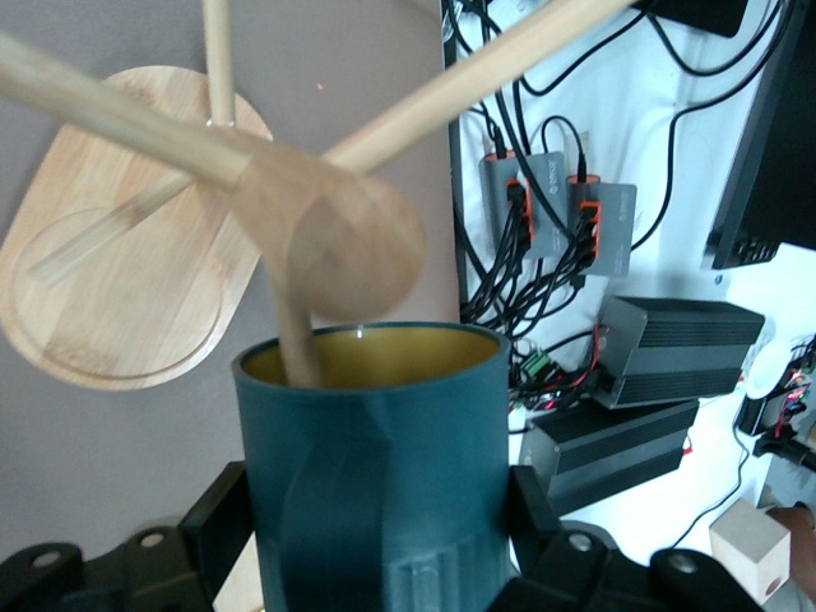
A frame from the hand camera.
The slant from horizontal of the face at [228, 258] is 2 degrees.
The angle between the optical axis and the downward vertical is 35 degrees.
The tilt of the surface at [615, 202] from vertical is 45 degrees.
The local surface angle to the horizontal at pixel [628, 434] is 2 degrees.
